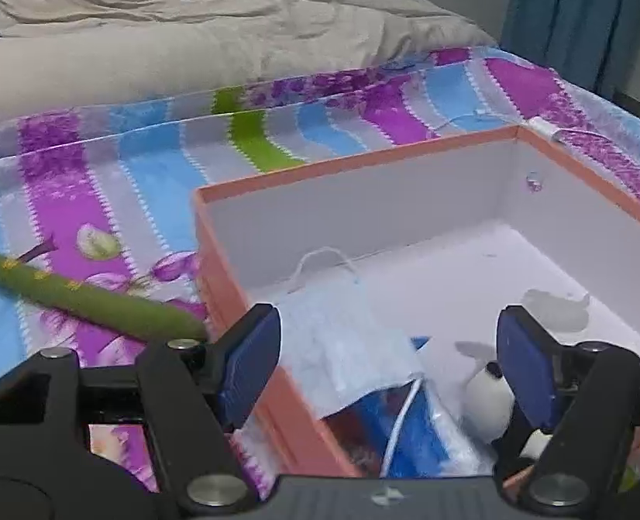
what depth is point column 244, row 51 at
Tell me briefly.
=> About 30.5 in.
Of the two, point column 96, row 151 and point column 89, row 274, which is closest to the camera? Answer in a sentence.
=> The closer one is point column 89, row 274.
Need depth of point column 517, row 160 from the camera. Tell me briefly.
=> 22.4 in, roughly.
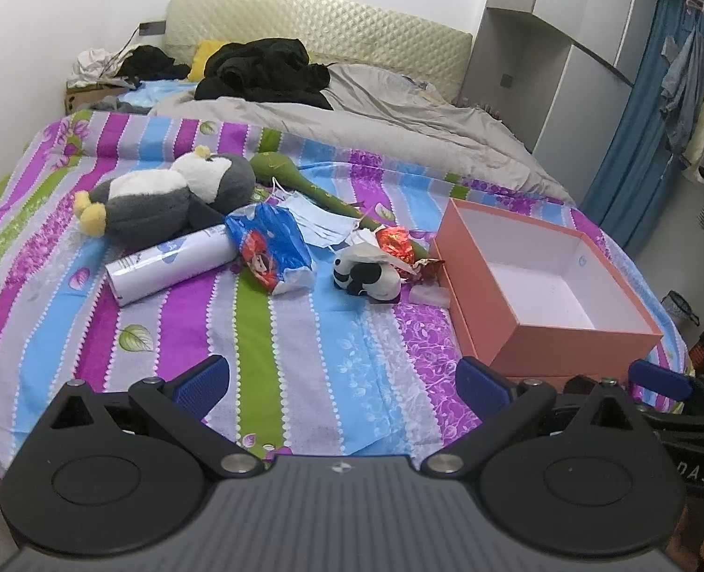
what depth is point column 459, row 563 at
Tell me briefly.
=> About 1.4 in.
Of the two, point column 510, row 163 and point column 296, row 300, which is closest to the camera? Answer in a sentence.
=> The closer one is point column 296, row 300.
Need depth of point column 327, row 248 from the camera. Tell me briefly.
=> 23.3 in, roughly.
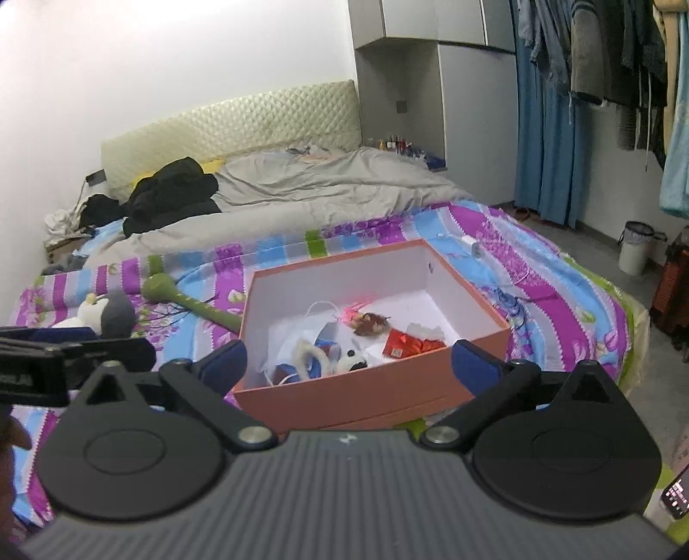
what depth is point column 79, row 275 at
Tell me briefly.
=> About 30.6 in.
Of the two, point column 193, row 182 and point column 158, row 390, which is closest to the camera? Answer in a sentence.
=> The closer one is point column 158, row 390.
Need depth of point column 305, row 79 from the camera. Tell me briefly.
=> 76.7 in, roughly.
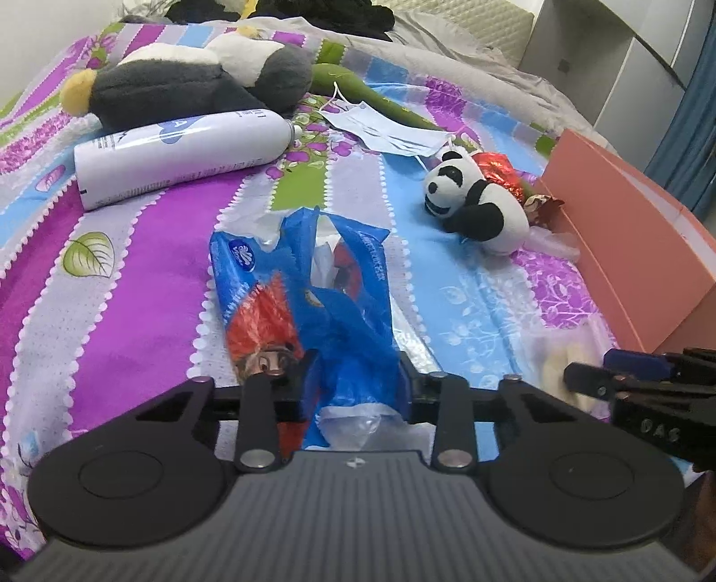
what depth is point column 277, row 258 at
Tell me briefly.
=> About 6.0 in.
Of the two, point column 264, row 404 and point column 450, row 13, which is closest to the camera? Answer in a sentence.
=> The closer one is point column 264, row 404.
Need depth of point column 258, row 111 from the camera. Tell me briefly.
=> 11.6 in, roughly.
